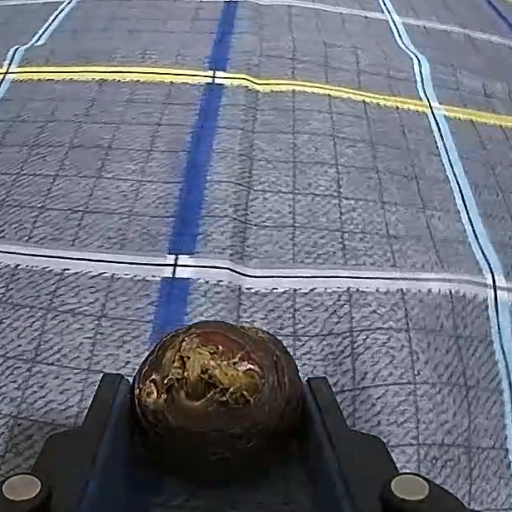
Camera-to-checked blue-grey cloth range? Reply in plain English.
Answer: From the look of it, the checked blue-grey cloth is 17.5 cm from the camera.
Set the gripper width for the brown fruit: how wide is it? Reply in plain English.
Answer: To grasp the brown fruit, the gripper must open about 3.6 cm.
